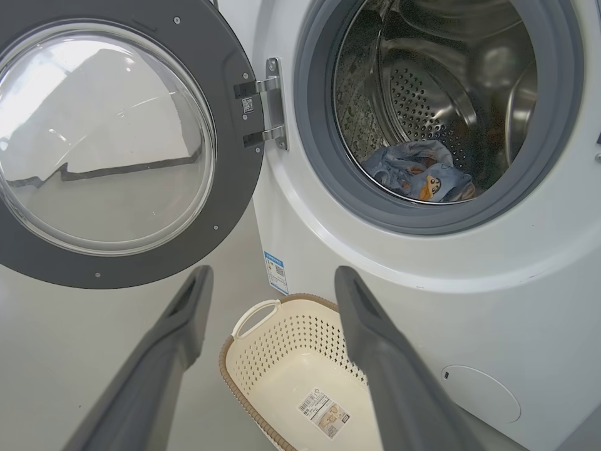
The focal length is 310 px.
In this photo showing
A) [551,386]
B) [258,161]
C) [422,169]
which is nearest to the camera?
[551,386]

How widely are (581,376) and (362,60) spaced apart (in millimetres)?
581

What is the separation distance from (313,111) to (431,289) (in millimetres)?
294

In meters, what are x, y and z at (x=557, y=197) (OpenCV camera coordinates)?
(0.232, -0.025, 0.299)

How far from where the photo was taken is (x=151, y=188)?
14.76 inches

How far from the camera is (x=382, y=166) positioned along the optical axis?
0.56 meters

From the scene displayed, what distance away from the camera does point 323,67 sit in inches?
16.86

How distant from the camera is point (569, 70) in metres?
0.25

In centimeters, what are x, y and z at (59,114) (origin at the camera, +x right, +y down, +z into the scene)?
(-26.2, -12.1, 29.9)

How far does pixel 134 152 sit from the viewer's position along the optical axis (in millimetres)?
352

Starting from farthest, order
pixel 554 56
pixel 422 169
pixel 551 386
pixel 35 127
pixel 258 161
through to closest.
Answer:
pixel 422 169 > pixel 258 161 > pixel 551 386 > pixel 35 127 > pixel 554 56

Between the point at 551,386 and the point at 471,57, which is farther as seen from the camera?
the point at 471,57

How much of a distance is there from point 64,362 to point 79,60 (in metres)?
0.64

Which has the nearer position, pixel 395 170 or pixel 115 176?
pixel 115 176

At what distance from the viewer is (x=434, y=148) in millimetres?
602

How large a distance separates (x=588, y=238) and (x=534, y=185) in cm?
6.2

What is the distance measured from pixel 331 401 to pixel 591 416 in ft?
1.09

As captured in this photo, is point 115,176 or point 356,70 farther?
point 356,70

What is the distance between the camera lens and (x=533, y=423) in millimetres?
408

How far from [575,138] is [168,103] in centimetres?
40.6

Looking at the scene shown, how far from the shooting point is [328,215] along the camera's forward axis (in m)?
0.52

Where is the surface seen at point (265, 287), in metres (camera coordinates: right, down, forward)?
(-0.091, 0.158, 0.779)

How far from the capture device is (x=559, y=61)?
0.823 ft
